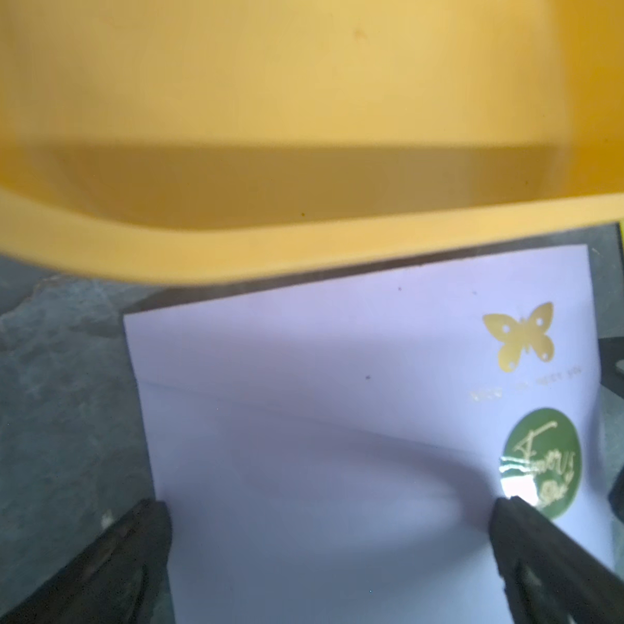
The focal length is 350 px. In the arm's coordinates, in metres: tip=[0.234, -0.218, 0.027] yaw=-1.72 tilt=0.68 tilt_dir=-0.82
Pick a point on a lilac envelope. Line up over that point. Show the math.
Lilac envelope: pixel (333, 406)
Where the gripper would land: (303, 486)
Offset right in the picture ≈ 0.010 m
Offset up in the picture ≈ 0.024 m
Picture right, in the arm's axes = (cos(yaw), sin(yaw)) = (cos(-1.72), sin(-1.72)) = (-0.149, -0.989)
Picture up, in the arm's axes = (-sin(yaw), cos(yaw)) = (0.989, -0.149)
Move = offset right * picture right + offset up * picture up = 0.010 * (-0.149, -0.989) + 0.024 * (0.989, -0.149) = (0.022, -0.013) m
Goal = tip + move = (0.234, -0.218) + (0.022, -0.013) = (0.256, -0.231) m
Distance to move = sqrt(0.022^2 + (-0.013)^2) = 0.026 m
Lined up before the move (within 0.02 m)? 0.026 >= 0.02, so no
